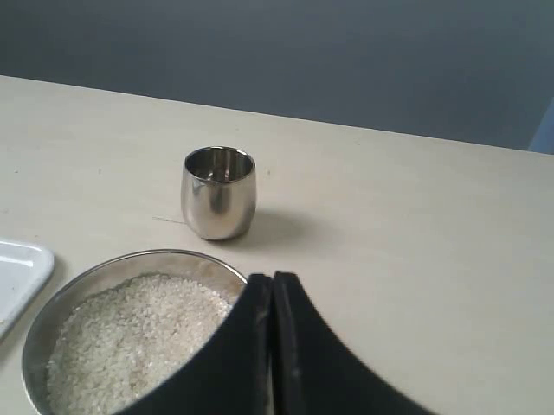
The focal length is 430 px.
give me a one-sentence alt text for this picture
a dark gripper reaches over a pale table with a dish of white grains and a shiny metal cup.
The tray near [20, 268] — depth? (Unit: metres) Leave out the unit.
0.369
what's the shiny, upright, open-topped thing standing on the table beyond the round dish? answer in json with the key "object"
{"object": "metal cup"}
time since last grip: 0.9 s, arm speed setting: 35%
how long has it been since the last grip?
0.9 s
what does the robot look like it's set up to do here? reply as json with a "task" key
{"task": "probably scooping or moving the white grains, maybe into another container"}
